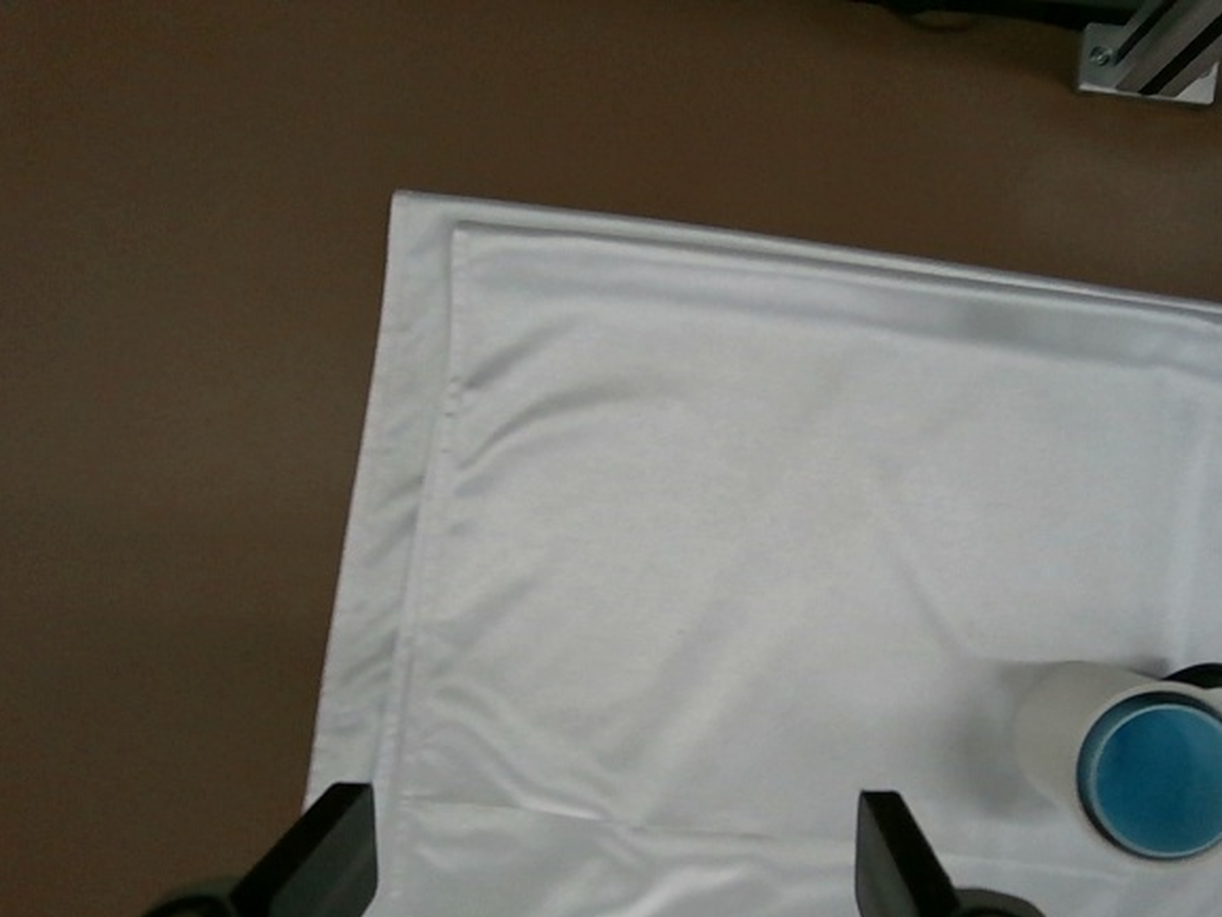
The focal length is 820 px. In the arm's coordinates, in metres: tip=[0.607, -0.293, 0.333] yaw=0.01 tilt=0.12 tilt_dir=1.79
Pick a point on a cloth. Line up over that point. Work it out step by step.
Cloth: pixel (791, 532)
Where the gripper would land: (668, 637)
Gap right in the picture ~ 0.075 m
Gap up in the picture ~ 0.062 m
Picture right, in the arm's axes = (cos(yaw), sin(yaw)) = (cos(0.01), sin(0.01)) = (1.000, 0.010)
Picture up, in the arm's axes = (-sin(yaw), cos(yaw)) = (-0.010, 1.000)
Move = gap right * picture right + gap up * picture up = 0.075 * (1.000, 0.010) + 0.062 * (-0.010, 1.000) = (0.074, 0.063) m
Target = tip + move = (0.607, -0.293) + (0.074, 0.063) = (0.681, -0.230) m
Length of the move = sqrt(0.074**2 + 0.063**2) = 0.097 m
Lined up to begin with (within 0.02 m)? 0.097 >= 0.02, so no
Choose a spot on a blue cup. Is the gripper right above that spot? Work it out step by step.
Blue cup: pixel (1165, 782)
Where the gripper would land: (668, 637)
Gap right in the picture ~ 0.253 m
Gap up in the picture ~ -0.070 m
Picture right, in the arm's axes = (cos(yaw), sin(yaw)) = (cos(0.01), sin(0.01)) = (1.000, 0.010)
Picture up, in the arm's axes = (-sin(yaw), cos(yaw)) = (-0.010, 1.000)
Move = gap right * picture right + gap up * picture up = 0.253 * (1.000, 0.010) + (-0.070) * (-0.010, 1.000) = (0.254, -0.067) m
Target = tip + move = (0.607, -0.293) + (0.254, -0.067) = (0.861, -0.360) m
Length of the move = sqrt(0.254**2 + (-0.067)**2) = 0.263 m
Lined up (within 0.02 m)? 0.263 >= 0.02, so no
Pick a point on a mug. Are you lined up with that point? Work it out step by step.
Mug: pixel (1064, 731)
Where the gripper would land: (668, 637)
Gap right in the picture ~ 0.211 m
Gap up in the picture ~ -0.047 m
Picture right, in the arm's axes = (cos(yaw), sin(yaw)) = (cos(0.01), sin(0.01)) = (1.000, 0.010)
Picture up, in the arm's axes = (-sin(yaw), cos(yaw)) = (-0.010, 1.000)
Move = gap right * picture right + gap up * picture up = 0.211 * (1.000, 0.010) + (-0.047) * (-0.010, 1.000) = (0.211, -0.045) m
Target = tip + move = (0.607, -0.293) + (0.211, -0.045) = (0.818, -0.338) m
Length of the move = sqrt(0.211**2 + (-0.045)**2) = 0.216 m
Lined up (within 0.02 m)? 0.216 >= 0.02, so no
